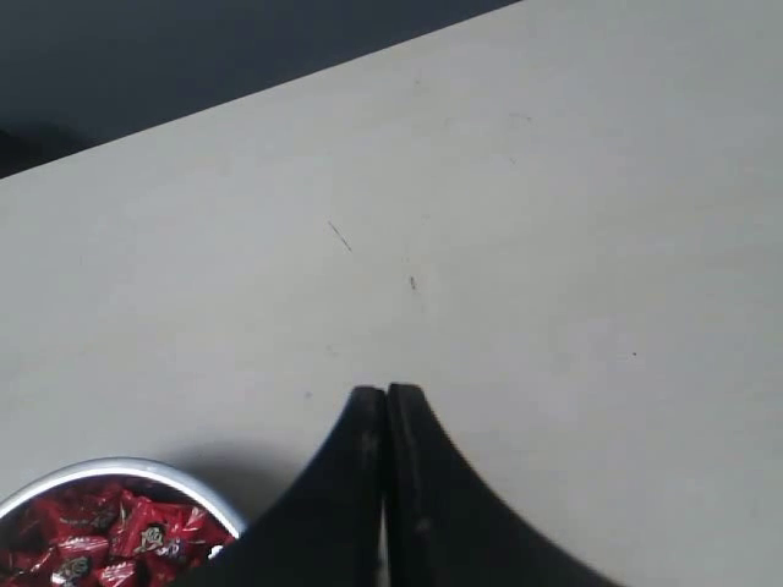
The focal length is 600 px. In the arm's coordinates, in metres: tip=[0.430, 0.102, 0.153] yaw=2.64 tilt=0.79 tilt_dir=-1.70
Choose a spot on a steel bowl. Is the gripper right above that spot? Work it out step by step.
Steel bowl: at (159, 482)
Going straight down, the gripper lands at: (513, 472)
Gap right in the image ≈ -0.162 m
Gap up in the image ≈ -0.004 m
Image right, in the arm's axes = (cos(yaw), sin(yaw)) = (cos(2.64), sin(2.64)) = (-0.877, 0.481)
Image up, in the arm's axes = (-sin(yaw), cos(yaw)) = (-0.481, -0.877)
Move = gap right · image right + gap up · image up = -0.162 · (-0.877, 0.481) + (-0.004) · (-0.481, -0.877) = (0.144, -0.074) m
Goal = tip + move = (0.430, 0.102) + (0.144, -0.074) = (0.574, 0.028) m
Length of the move = √(0.144² + (-0.074)²) = 0.162 m
Lined up (within 0.02 m)? 0.162 ≥ 0.02, so no
